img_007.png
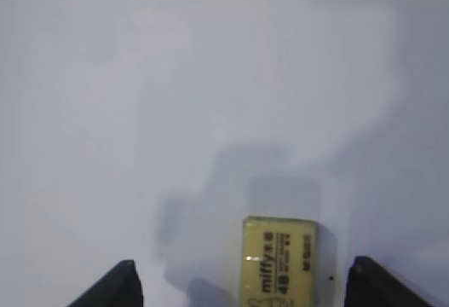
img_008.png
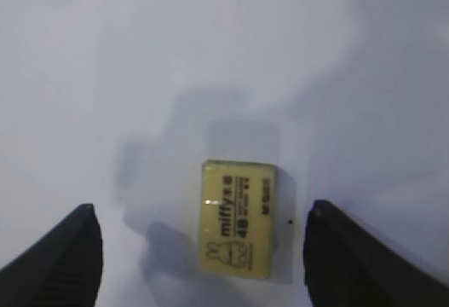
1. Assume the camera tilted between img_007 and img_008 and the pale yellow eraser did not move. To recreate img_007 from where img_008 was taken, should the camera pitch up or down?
up
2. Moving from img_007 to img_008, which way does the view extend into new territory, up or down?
down
